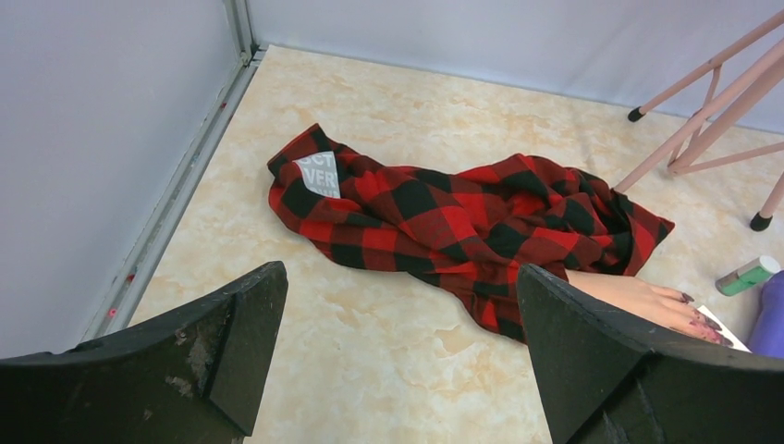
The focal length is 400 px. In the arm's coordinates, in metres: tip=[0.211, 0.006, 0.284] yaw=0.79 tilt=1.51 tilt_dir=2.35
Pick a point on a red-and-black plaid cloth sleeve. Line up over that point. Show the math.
Red-and-black plaid cloth sleeve: at (450, 228)
Where the gripper would land: (361, 418)
Error right in the image ≈ 0.074 m
Error up in the image ≈ 0.155 m
Image right, in the arm's axes = (cos(yaw), sin(yaw)) = (cos(0.79), sin(0.79)) = (0.704, 0.710)
Image up, in the arm's axes = (-sin(yaw), cos(yaw)) = (-0.710, 0.704)
Move = error right × image right + error up × image up = 0.074 × (0.704, 0.710) + 0.155 × (-0.710, 0.704) = (-0.058, 0.162) m
Goal = tip + move = (0.211, 0.006) + (-0.058, 0.162) = (0.153, 0.168) m
Length of the move = √((-0.058)² + 0.162²) = 0.172 m
Lined up before moving (within 0.02 m)? 0.172 ≥ 0.02, so no
